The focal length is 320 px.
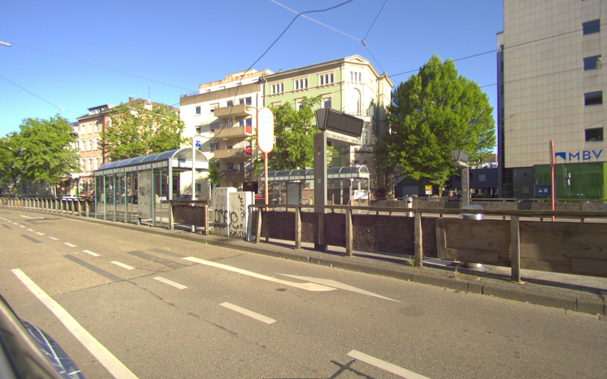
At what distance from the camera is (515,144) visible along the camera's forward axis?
33.2 metres

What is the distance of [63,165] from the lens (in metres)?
54.3

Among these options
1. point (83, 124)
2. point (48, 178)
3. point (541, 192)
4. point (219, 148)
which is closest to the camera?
point (541, 192)

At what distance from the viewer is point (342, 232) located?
661 centimetres

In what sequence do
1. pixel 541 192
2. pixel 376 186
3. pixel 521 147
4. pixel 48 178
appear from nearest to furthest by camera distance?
pixel 541 192 < pixel 521 147 < pixel 376 186 < pixel 48 178

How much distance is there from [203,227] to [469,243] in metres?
7.51

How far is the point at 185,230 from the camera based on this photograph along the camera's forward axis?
1137cm

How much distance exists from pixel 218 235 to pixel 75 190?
6678cm

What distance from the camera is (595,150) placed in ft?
85.7

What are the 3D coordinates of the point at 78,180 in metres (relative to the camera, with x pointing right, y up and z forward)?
(-42.53, 1.53, 60.86)

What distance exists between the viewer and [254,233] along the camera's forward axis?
8600 millimetres

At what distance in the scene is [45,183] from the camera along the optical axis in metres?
66.9

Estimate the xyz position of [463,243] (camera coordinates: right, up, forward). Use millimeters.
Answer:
(2662, -854, 5079)

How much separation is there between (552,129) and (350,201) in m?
25.3

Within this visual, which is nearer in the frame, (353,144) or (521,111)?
(353,144)

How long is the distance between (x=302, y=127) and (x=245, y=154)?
10.3 metres

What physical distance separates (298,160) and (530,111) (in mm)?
24368

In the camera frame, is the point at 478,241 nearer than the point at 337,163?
Yes

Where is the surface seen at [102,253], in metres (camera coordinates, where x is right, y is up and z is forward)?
(-4.95, -1.59, 7.95)

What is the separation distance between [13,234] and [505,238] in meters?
15.8

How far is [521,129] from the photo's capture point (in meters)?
32.9

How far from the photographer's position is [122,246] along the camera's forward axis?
8864 millimetres

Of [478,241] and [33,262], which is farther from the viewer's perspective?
[33,262]
